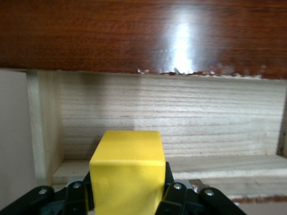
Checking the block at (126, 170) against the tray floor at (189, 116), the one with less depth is the block.
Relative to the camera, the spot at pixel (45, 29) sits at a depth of 116 mm.
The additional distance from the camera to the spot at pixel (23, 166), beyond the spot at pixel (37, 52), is 101 mm.
